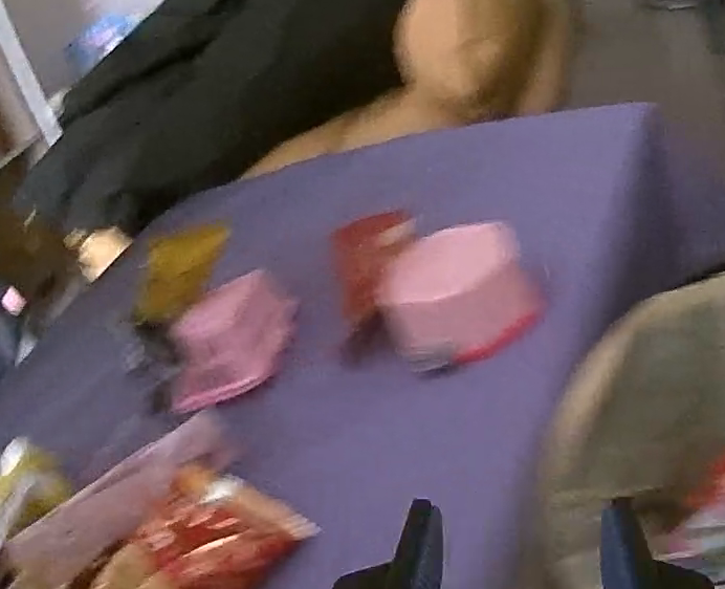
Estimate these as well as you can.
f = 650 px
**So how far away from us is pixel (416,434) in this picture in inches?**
Depth: 9.9 inches.

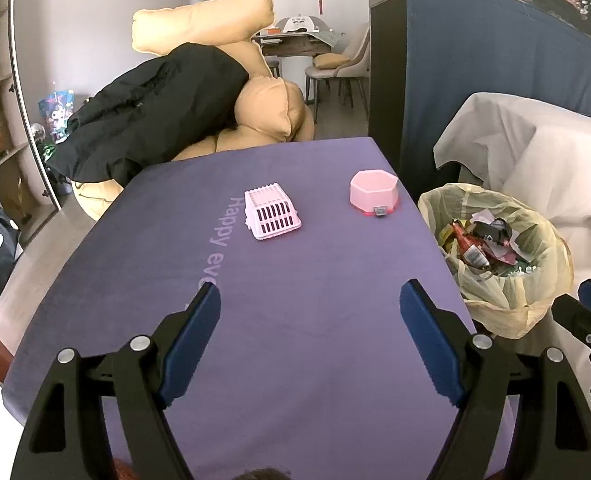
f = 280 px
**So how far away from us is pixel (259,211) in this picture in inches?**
Depth: 12.7 inches.

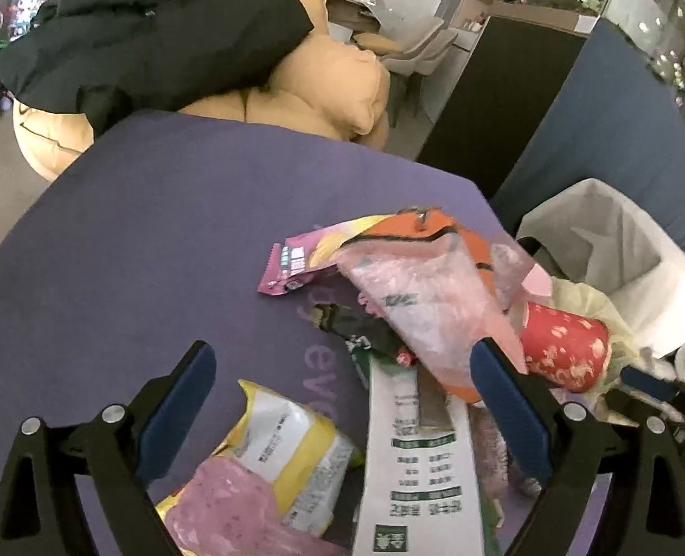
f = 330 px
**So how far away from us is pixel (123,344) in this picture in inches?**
Depth: 6.6 inches.

